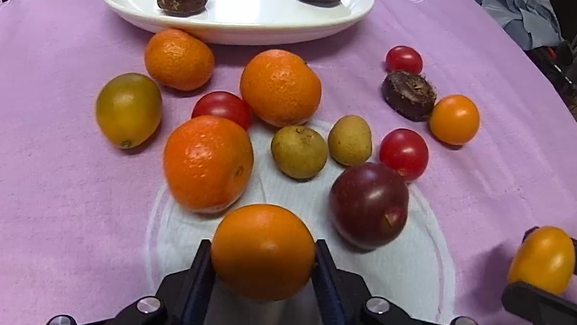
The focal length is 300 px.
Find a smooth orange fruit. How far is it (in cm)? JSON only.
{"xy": [263, 252], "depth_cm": 9.6}
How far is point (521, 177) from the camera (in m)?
0.18
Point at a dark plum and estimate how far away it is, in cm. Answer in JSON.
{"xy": [368, 205], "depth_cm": 11.8}
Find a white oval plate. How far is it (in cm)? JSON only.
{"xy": [237, 30], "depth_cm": 16.6}
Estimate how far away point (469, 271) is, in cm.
13.6
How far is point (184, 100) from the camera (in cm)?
17.8
